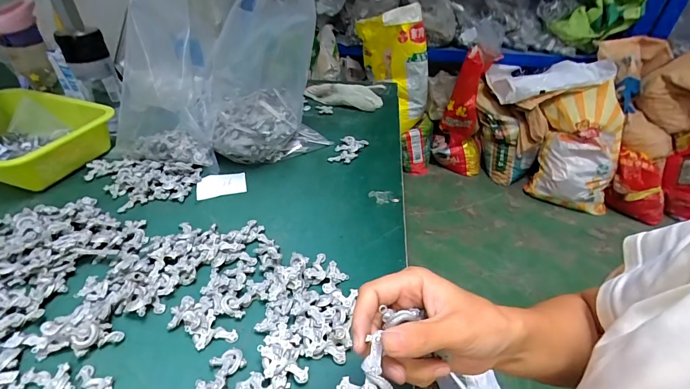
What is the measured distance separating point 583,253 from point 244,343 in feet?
5.79

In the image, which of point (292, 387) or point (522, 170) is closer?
point (292, 387)

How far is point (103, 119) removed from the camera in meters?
0.59

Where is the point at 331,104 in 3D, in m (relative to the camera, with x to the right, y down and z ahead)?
(-0.030, -0.205, 0.777)

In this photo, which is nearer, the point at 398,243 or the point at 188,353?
the point at 188,353

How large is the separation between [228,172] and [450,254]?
114.6 centimetres

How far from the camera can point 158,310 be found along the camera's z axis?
1.213 feet

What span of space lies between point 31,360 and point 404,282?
0.36 meters

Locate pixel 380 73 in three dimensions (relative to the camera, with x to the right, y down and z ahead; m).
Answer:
(0.176, -0.605, 1.699)

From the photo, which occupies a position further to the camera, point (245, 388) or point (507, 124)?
point (507, 124)

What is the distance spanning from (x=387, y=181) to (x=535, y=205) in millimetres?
1532

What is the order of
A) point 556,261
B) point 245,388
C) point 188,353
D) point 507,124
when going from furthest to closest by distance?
1. point 507,124
2. point 556,261
3. point 188,353
4. point 245,388

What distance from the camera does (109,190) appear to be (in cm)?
52.7

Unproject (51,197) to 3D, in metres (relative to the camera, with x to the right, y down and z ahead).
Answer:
(-0.448, 0.005, 0.520)

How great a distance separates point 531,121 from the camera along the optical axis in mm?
1669

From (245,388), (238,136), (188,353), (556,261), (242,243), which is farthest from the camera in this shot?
(556,261)

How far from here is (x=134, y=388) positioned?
311 mm

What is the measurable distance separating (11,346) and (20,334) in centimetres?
1.1

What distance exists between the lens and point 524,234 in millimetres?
1596

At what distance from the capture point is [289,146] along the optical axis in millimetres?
619

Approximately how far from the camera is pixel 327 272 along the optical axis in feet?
1.30

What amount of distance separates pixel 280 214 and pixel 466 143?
156.7 cm

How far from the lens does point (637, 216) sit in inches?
65.21
